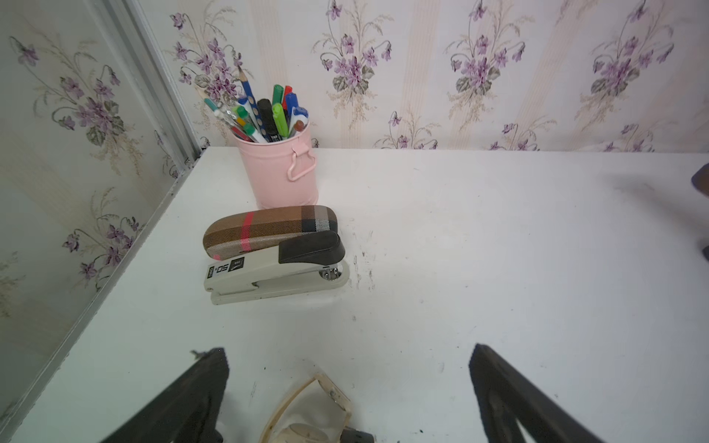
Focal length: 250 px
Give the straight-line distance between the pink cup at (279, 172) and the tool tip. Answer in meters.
Something like 0.236m.

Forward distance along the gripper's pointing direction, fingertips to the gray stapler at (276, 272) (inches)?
Estimated 5.6in.

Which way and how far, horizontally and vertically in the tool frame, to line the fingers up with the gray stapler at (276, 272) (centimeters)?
Move 7.6cm to the left and 7.3cm down.

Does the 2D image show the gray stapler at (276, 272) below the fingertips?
No.

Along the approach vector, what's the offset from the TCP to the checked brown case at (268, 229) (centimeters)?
18.5cm or so.

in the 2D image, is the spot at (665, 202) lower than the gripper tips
No.

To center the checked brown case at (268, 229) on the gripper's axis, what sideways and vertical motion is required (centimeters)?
Move 9.3cm to the left and 5.1cm down.

